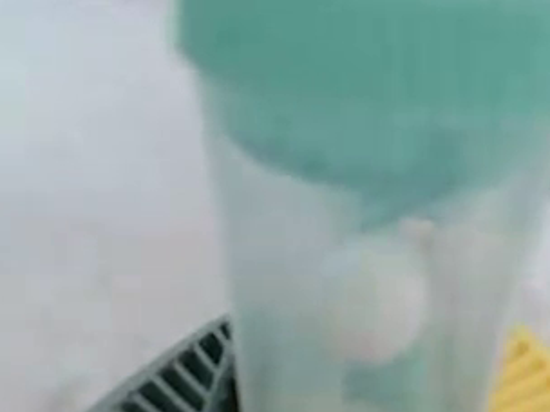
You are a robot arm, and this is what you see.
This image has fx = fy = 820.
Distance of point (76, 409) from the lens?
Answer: About 26.6 cm
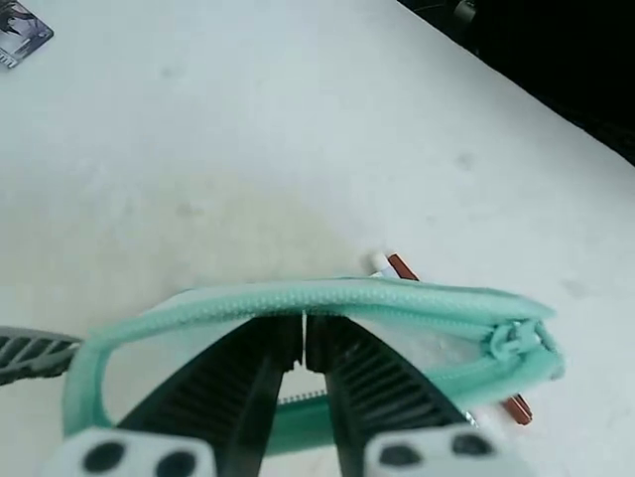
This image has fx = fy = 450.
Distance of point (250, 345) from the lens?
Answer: About 11.4 cm
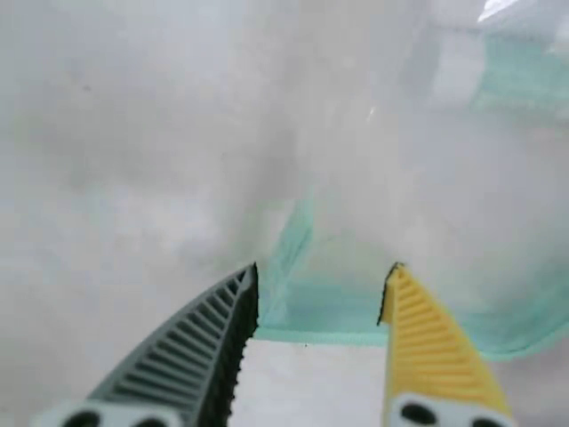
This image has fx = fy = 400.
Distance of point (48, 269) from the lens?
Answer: About 16.9 cm
